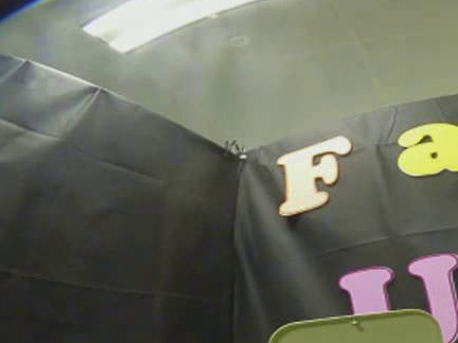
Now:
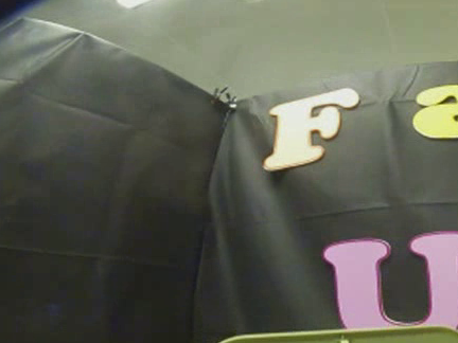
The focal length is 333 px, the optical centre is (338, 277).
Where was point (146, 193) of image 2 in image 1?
[184, 240]
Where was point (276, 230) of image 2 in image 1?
[296, 265]
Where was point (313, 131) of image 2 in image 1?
[316, 178]
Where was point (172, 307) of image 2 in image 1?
[213, 335]
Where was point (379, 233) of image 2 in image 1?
[382, 261]
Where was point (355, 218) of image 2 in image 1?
[361, 251]
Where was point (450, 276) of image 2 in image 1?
[443, 291]
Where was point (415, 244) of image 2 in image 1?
[412, 267]
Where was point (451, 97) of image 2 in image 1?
[426, 137]
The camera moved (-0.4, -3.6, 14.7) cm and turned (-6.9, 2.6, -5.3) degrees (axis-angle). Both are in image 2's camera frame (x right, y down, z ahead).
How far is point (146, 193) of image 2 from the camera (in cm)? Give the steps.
Match in image 1: (184, 240)
Lens distortion: too large to triangulate
Estimated depth ≈ 65.8 cm
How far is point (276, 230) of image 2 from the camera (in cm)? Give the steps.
Match in image 1: (296, 265)
Lens distortion: too large to triangulate
Estimated depth ≈ 81.6 cm
